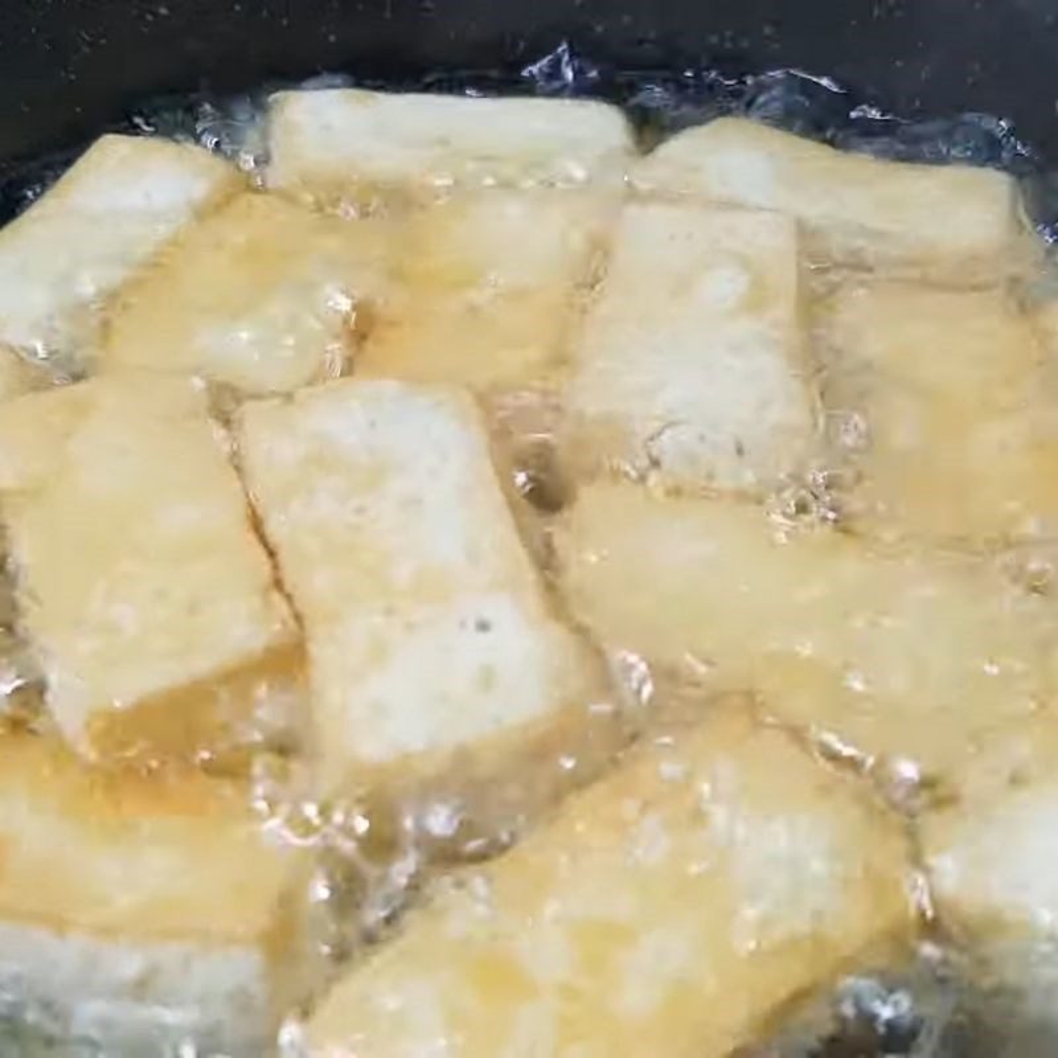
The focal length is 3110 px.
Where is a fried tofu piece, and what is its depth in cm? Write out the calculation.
Pixel: (414, 590)
Opposite edges: (315, 388), (525, 788)
Size in pixels = √((525 − 315)² + (788 − 388)²) = 452 px
True size ≈ 5.8 cm
Distance = focal length × true size / size in pixels = 3110 × 5.8 / 452 = 39.9 cm
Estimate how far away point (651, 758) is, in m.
0.388
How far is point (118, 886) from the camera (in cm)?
37.7
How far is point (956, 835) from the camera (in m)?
0.383
